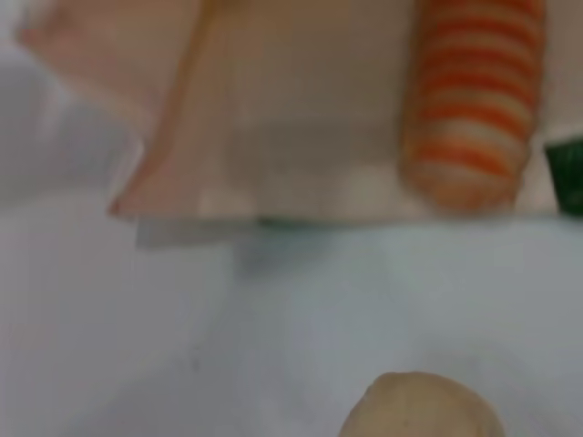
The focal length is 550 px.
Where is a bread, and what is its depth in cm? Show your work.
Pixel: (474, 100)
Edges: (406, 96), (537, 109)
Span in pixels = √((537 - 406)² + (109 - 96)²) = 132 px
Real span ≈ 5.9 cm
Depth = focal length · real span / span in pixels = 550 · 5.9 / 132 = 24.6 cm
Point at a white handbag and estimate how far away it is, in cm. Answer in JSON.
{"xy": [274, 109], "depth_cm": 29.0}
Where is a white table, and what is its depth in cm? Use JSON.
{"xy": [228, 319], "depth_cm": 26.8}
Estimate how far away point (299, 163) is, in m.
0.281
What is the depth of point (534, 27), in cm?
25.5
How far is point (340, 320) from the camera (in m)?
0.260
